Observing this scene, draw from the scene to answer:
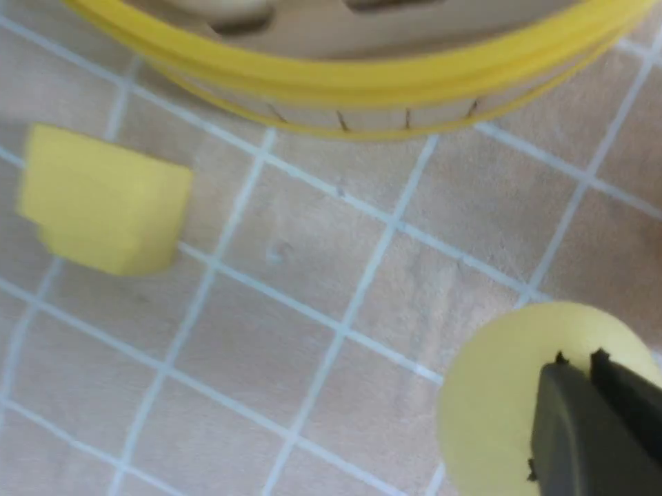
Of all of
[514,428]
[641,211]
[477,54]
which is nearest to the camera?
[514,428]

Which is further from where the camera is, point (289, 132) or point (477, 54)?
point (289, 132)

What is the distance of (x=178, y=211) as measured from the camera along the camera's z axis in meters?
0.210

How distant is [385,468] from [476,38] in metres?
0.142

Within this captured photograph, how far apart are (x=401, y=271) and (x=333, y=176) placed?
40 millimetres

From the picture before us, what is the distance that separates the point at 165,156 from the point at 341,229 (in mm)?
67

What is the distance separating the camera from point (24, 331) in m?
0.235

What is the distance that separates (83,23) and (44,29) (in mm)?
15

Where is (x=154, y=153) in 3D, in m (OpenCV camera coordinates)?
(-0.062, -0.033, 0.222)

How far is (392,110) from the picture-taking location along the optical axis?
0.497 feet

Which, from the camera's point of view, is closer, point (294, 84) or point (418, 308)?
point (294, 84)

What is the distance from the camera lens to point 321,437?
218 mm

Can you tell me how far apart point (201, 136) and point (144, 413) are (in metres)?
0.103

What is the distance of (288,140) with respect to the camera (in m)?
0.213

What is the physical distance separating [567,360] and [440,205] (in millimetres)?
101

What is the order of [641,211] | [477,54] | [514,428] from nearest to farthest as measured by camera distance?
[514,428] < [477,54] < [641,211]

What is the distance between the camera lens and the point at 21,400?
237mm

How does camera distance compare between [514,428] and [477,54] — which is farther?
[477,54]

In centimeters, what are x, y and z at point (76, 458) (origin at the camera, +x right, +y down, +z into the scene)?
(-9.6, 7.9, 23.5)

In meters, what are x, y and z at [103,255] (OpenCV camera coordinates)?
(-0.068, 0.002, 0.189)

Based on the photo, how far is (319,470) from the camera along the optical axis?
21.9cm

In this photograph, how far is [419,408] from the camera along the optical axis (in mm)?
212

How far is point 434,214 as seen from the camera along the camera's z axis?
8.07 inches
